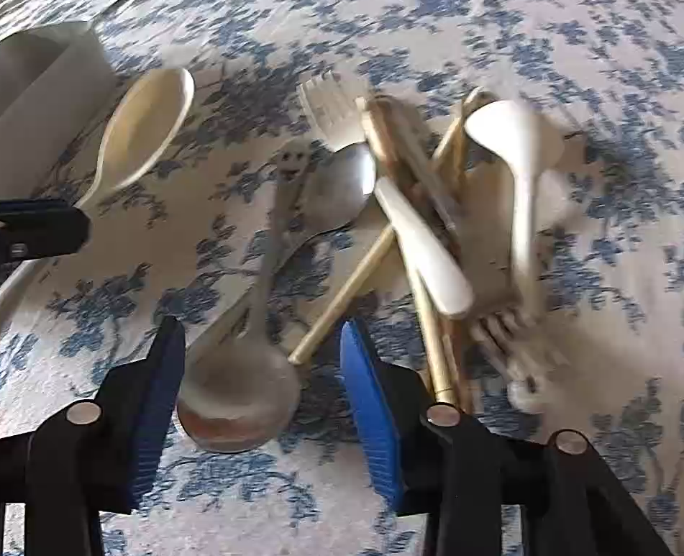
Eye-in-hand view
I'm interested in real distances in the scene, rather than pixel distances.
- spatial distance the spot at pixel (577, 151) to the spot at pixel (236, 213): 19 centimetres
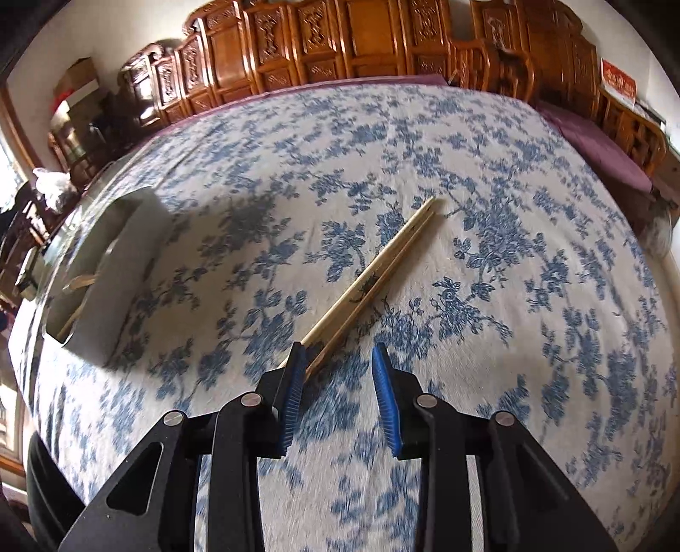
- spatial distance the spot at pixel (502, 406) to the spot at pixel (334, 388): 10 centimetres
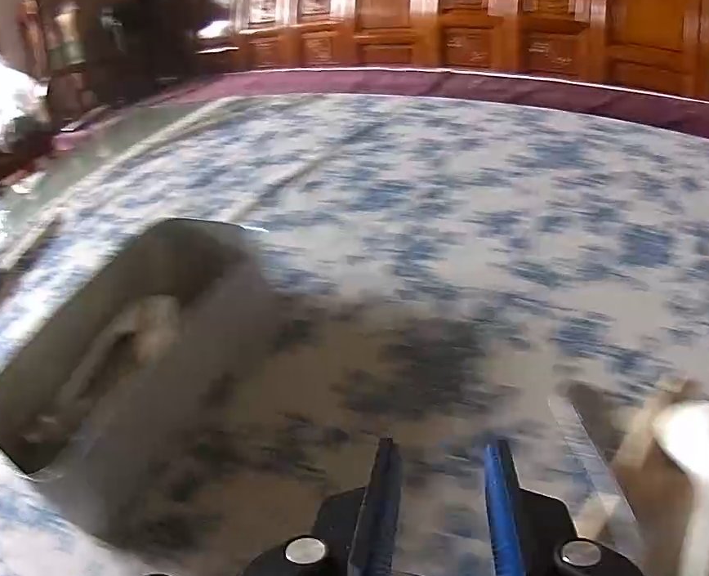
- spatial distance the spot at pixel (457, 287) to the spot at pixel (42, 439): 30 centimetres
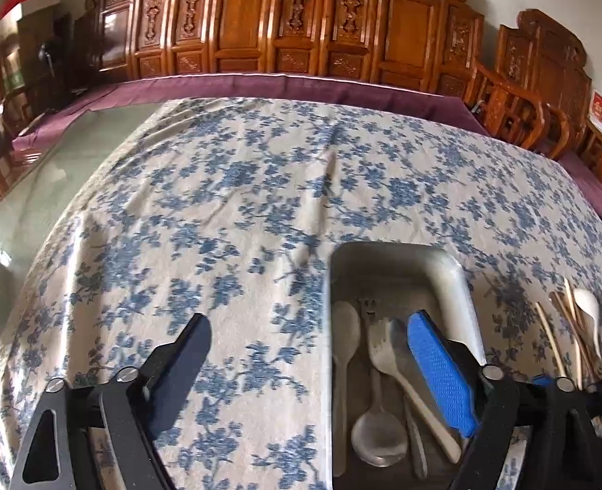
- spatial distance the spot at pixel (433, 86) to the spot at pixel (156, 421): 135 centimetres
